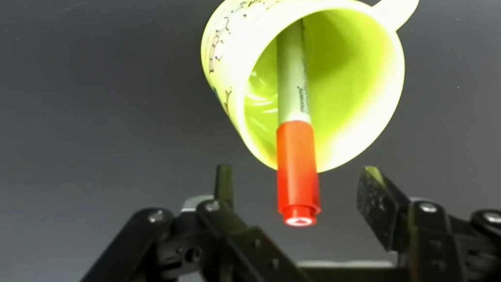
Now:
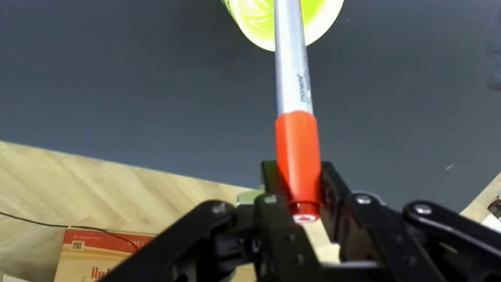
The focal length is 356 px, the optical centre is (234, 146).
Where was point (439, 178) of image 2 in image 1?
hidden
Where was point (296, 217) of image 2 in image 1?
moved
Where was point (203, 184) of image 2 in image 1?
hidden
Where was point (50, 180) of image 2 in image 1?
hidden
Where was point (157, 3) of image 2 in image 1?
[123, 95]
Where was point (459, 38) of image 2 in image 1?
out of view
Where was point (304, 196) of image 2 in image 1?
moved
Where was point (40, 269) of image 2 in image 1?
out of view
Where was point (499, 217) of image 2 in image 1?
hidden
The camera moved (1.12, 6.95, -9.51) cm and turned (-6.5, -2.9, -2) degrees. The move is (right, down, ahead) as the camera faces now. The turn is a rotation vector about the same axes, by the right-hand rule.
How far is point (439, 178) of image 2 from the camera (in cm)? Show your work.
Same point in image 1: hidden, so can't triangulate
Depth: about 55.9 cm
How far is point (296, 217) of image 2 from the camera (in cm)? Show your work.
Same point in image 1: it moved, so can't triangulate
Depth: about 14.9 cm
